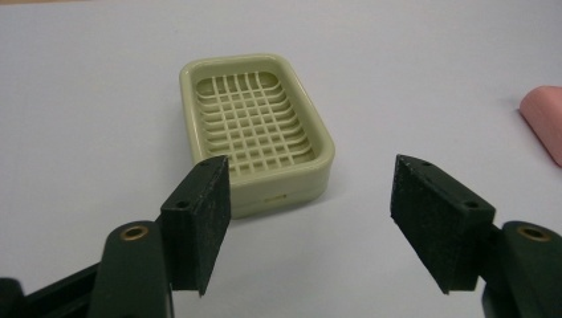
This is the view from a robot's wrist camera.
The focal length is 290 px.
required jaw opening for the dish (cm):
8.4
viewer distance to the soap (cm):
23.5
